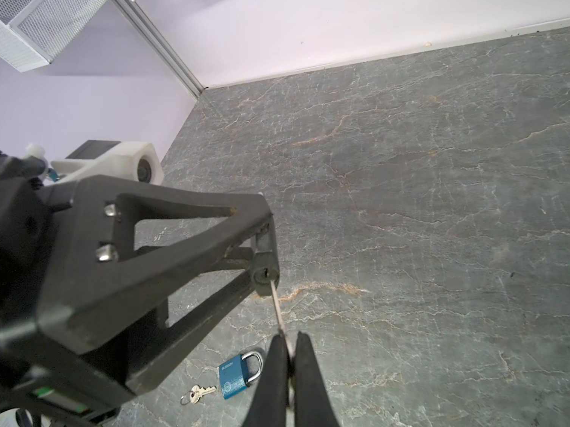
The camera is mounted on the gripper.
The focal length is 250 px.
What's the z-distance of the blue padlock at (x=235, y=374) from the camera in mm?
326
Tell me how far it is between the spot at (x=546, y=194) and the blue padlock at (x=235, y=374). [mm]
408
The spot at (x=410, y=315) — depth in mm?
281
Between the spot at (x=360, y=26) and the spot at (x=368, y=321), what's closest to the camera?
spot at (x=368, y=321)
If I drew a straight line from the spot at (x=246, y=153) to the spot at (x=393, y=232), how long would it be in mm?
335
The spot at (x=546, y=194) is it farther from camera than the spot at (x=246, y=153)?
no
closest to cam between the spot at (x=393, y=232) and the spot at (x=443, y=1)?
spot at (x=393, y=232)
